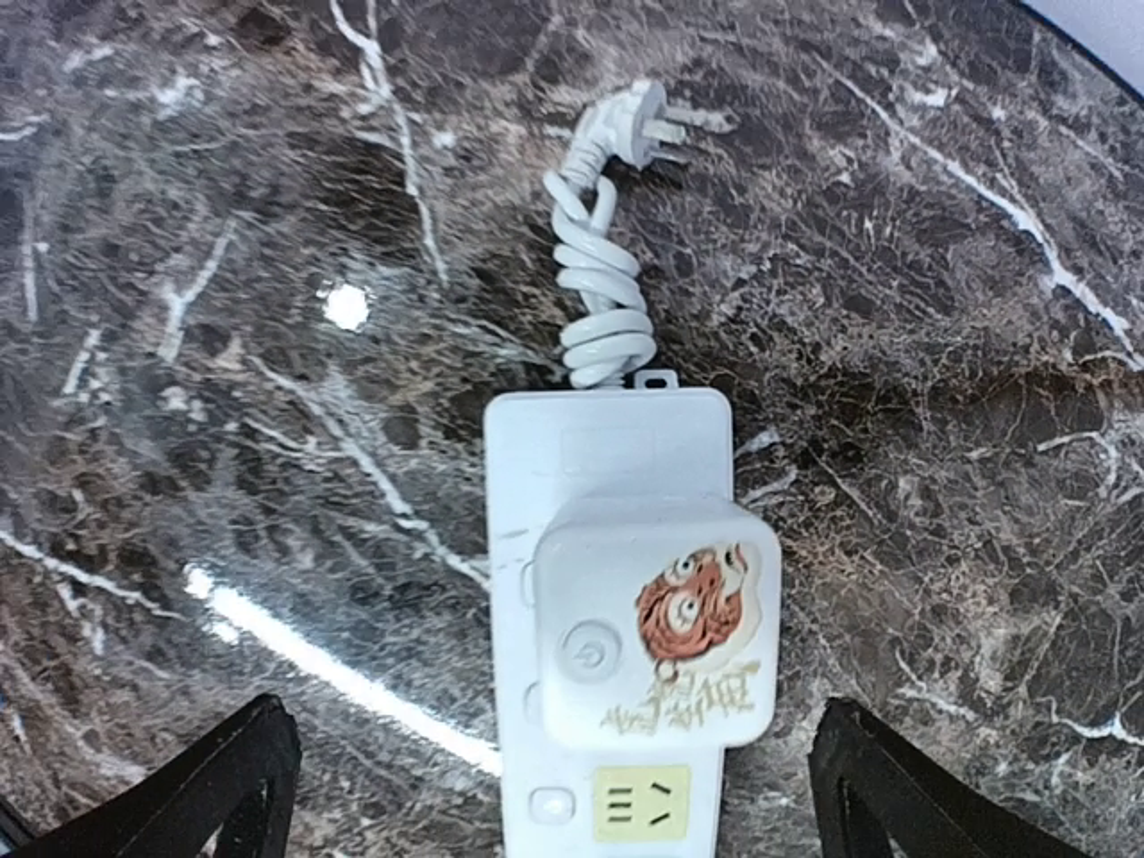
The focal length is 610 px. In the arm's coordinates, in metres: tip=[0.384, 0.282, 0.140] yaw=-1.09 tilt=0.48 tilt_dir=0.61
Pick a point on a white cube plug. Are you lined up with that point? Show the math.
White cube plug: at (658, 621)
Going straight down, the gripper lands at: (569, 666)
Offset right in the picture ~ 0.019 m
Offset up in the picture ~ 0.011 m
Picture right, in the arm's axes = (cos(yaw), sin(yaw)) = (cos(-1.09), sin(-1.09)) = (0.462, -0.887)
Picture up, in the arm's axes = (-sin(yaw), cos(yaw)) = (0.887, 0.462)
Move = offset right * picture right + offset up * picture up = 0.019 * (0.462, -0.887) + 0.011 * (0.887, 0.462) = (0.019, -0.012) m
Target = tip + move = (0.384, 0.282) + (0.019, -0.012) = (0.403, 0.270) m
Distance to move = sqrt(0.019**2 + (-0.012)**2) = 0.022 m
Lined up (within 0.02 m)? 0.022 >= 0.02, so no
